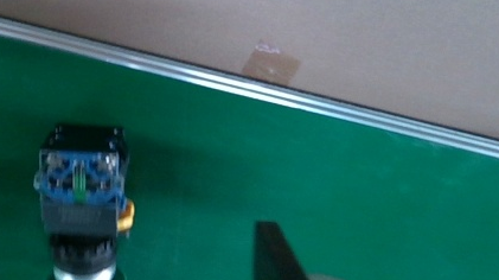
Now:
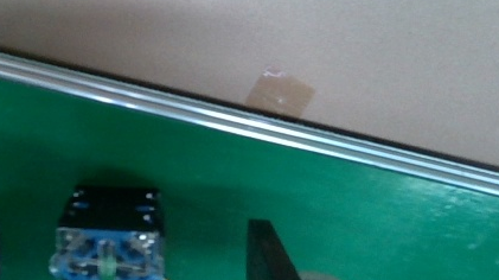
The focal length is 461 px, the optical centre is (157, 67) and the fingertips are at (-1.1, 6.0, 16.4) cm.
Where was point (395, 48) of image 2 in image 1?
[370, 26]
